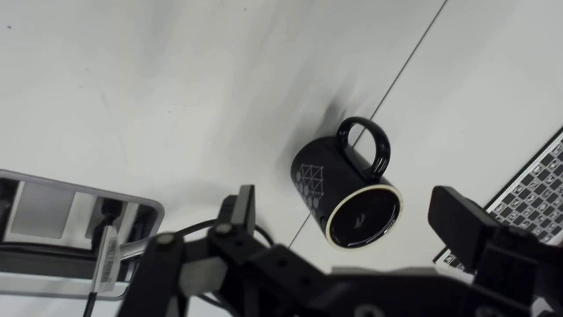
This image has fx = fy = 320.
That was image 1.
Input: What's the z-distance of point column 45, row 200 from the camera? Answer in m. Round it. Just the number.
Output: 0.32
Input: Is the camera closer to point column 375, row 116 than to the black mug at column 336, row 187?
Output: No
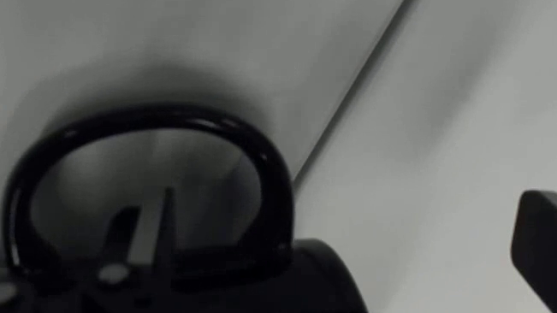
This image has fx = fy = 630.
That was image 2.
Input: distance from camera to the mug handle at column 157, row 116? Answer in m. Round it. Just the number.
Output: 0.17
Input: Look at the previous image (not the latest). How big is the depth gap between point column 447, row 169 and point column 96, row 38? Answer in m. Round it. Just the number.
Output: 0.21
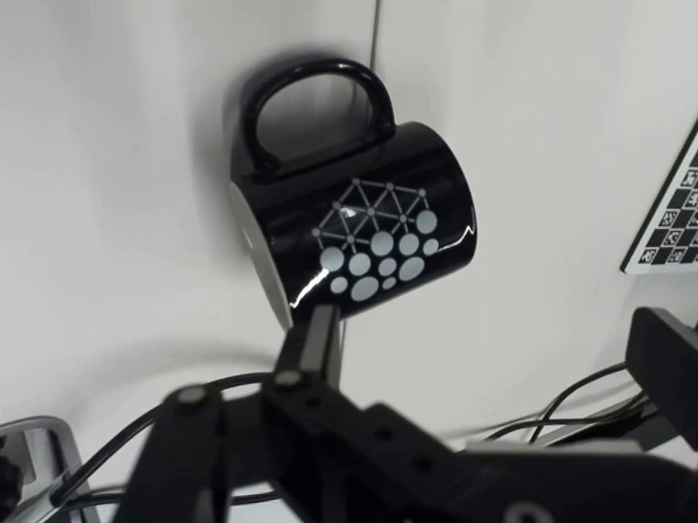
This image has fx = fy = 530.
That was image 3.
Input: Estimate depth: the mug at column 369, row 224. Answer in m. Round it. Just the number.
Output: 0.23
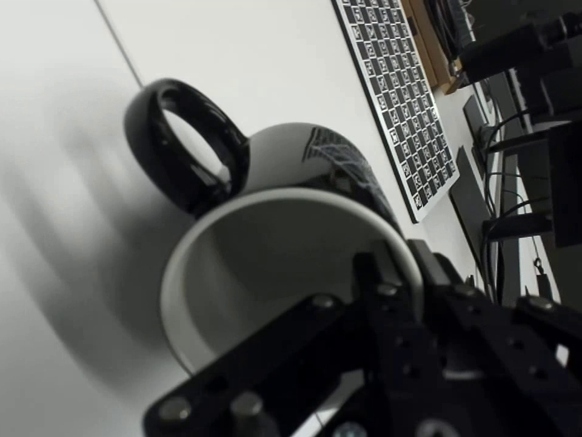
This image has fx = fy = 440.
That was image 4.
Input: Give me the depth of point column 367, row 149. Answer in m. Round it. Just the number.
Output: 0.45
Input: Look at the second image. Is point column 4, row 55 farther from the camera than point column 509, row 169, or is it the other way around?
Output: point column 509, row 169
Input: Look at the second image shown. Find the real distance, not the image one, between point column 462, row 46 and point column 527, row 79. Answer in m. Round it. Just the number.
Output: 0.03
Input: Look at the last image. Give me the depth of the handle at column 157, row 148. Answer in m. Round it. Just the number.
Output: 0.14
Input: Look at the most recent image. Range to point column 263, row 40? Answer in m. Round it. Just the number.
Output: 0.33
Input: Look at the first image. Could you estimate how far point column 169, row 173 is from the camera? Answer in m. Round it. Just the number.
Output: 0.34
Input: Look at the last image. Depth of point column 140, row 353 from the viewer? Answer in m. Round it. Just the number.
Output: 0.18
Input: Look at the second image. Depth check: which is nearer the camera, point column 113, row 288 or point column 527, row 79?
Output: point column 113, row 288
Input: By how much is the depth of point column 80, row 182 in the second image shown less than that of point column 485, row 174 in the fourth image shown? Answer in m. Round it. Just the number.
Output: 0.82
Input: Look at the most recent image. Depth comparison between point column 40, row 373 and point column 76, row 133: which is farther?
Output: point column 76, row 133
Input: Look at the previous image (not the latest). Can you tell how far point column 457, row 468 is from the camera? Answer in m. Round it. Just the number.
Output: 0.08
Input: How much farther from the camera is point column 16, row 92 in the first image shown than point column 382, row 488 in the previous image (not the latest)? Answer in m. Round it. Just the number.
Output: 0.17
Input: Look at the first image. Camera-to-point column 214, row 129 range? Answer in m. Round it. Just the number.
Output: 0.33
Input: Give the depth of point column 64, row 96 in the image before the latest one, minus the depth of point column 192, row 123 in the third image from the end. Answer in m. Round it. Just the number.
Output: 0.06
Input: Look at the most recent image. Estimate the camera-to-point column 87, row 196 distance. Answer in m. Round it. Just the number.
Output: 0.18
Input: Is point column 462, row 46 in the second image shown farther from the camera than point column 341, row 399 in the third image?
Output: Yes
